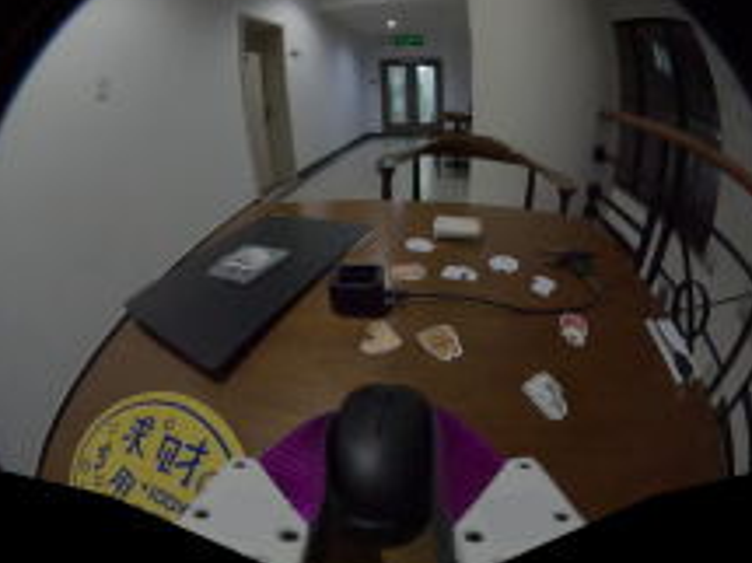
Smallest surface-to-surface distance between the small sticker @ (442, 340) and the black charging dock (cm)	4 cm
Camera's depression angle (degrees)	34 degrees
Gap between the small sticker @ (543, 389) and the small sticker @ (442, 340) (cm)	6 cm
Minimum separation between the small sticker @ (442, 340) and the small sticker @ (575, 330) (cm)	11 cm
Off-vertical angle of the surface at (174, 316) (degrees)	87 degrees
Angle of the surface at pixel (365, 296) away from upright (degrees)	9 degrees
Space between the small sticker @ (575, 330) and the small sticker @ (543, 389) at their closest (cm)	5 cm
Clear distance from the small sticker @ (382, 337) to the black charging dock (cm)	1 cm
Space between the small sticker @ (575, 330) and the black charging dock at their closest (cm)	17 cm
